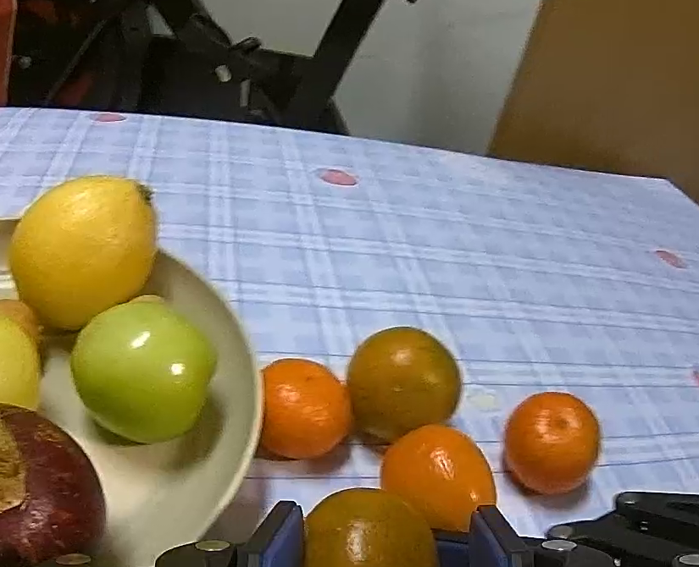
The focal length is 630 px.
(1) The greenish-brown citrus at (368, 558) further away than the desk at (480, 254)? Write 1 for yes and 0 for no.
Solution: 0
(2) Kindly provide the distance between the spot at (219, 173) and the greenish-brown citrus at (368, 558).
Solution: 29.6 centimetres.
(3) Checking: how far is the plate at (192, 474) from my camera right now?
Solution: 19.1 centimetres.
